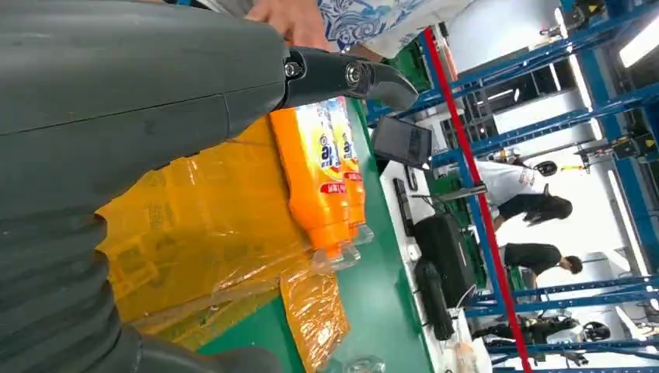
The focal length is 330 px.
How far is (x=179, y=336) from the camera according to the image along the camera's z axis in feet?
0.82

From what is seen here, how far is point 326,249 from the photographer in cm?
43.9

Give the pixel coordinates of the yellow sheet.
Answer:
(203,226)
